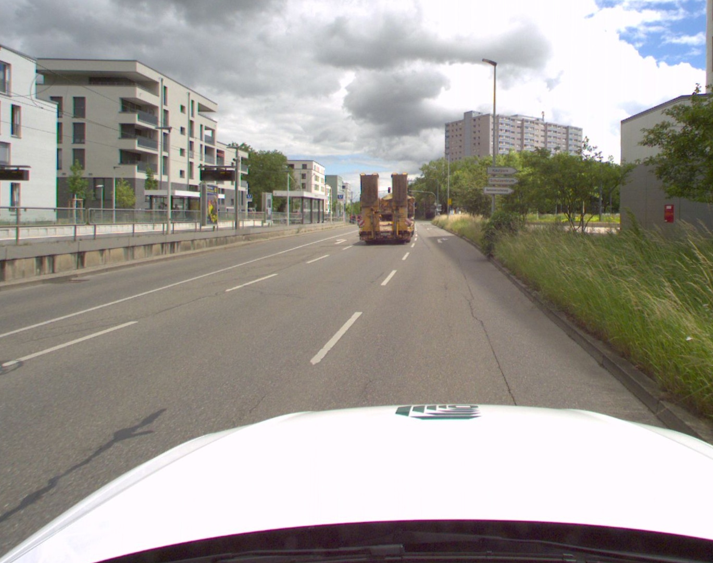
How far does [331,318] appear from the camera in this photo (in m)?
7.83

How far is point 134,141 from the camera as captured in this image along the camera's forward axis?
5877cm

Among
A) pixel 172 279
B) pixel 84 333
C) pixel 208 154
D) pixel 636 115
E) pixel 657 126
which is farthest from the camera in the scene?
pixel 208 154

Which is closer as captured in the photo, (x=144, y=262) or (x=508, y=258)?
(x=508, y=258)

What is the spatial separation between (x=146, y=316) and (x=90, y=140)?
5899cm

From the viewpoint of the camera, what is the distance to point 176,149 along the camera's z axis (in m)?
68.4

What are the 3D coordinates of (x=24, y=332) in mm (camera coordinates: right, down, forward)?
(-4419, 615, 7789)

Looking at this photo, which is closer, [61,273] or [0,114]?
[61,273]

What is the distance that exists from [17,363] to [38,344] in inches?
35.7

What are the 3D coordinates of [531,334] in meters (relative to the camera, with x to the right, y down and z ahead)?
(2.26, 0.67, 6.33)

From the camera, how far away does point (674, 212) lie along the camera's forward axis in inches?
742

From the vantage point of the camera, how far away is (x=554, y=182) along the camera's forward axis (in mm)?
16335

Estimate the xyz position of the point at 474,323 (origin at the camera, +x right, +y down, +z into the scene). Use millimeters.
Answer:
(1724, 588, 7221)

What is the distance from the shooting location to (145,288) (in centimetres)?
1197

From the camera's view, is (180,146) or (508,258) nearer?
(508,258)

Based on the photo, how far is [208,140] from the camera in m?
78.2

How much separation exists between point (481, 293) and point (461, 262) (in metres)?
6.44

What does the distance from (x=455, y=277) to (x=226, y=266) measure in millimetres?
7423

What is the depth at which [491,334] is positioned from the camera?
6.44 metres

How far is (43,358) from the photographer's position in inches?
247

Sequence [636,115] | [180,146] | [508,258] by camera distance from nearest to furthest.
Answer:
1. [508,258]
2. [636,115]
3. [180,146]

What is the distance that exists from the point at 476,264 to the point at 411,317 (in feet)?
25.7

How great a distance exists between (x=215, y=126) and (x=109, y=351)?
79.9 metres
